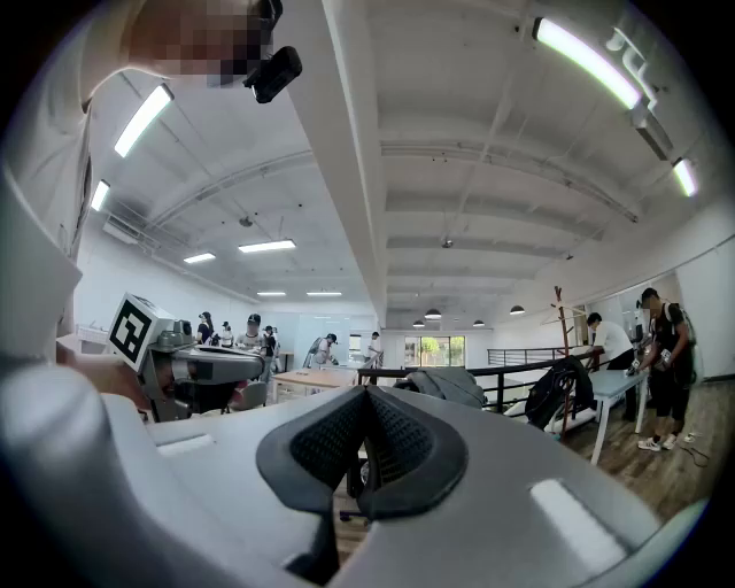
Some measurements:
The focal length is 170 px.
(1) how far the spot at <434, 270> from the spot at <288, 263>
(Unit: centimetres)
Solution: about 496 centimeters
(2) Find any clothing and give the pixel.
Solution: <447, 384>
